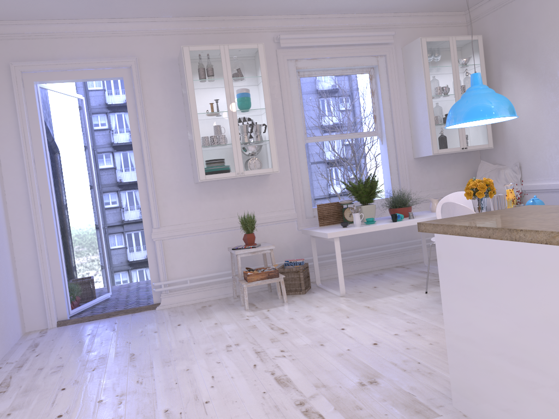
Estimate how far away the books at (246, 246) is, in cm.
477.3
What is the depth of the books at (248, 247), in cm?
477.3
